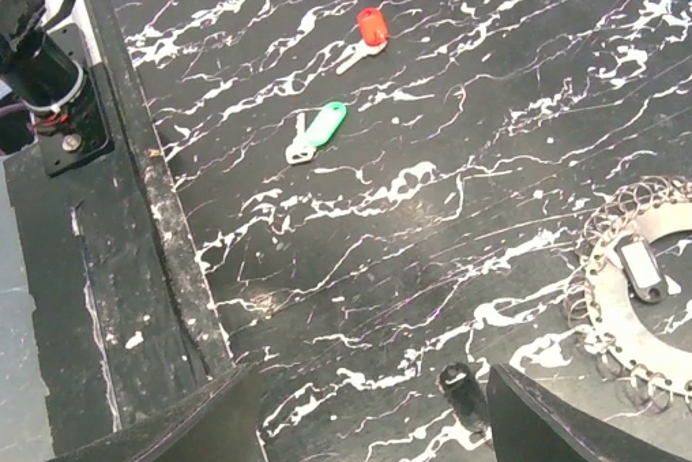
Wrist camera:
If the wrist camera rolled 180 degrees about its lens axis, on which side of the dark-tagged key at column 640, row 269 would the black key at column 462, row 391 appear, right or left?
Answer: Right
Suppose the black key at column 462, row 391 is moved to where the dark-tagged key at column 640, row 269 now sits. Which way does it go in the image, right or left?
Answer: Right
